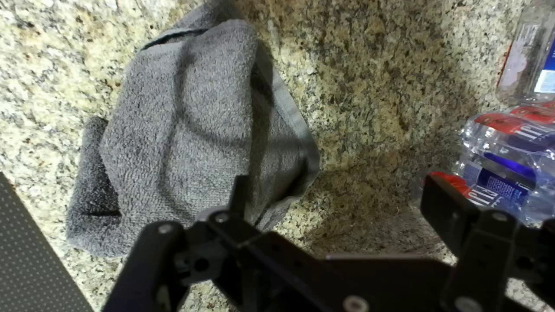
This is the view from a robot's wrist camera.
Is the spot at <4, 30> farther from the camera than the spot at <522, 63>, or is it the other way around?
[A] the spot at <522, 63>
[B] the spot at <4, 30>
[A]
Is the spot at <297, 83> farther from the camera than the spot at <110, 242>, or is it the other way around?
[A] the spot at <297, 83>
[B] the spot at <110, 242>
[A]
What's the depth to the spot at <269, 29>?
[A] 373 millimetres
[B] 1978 millimetres
[C] 650 millimetres
[D] 1134 millimetres
[A]
I want to know how far the spot at <9, 152> is from the camera.
[A] 348 millimetres
[B] 241 millimetres
[C] 166 millimetres
[A]
Tell me the distance between the spot at <522, 63> and the spot at <110, 242>.
[A] 600 millimetres
[B] 352 millimetres
[A]
Please estimate how far the spot at <4, 30> lies from the spot at <119, 85>.
[A] 193 millimetres
[B] 107 millimetres
[C] 349 millimetres
[D] 59 millimetres
[B]
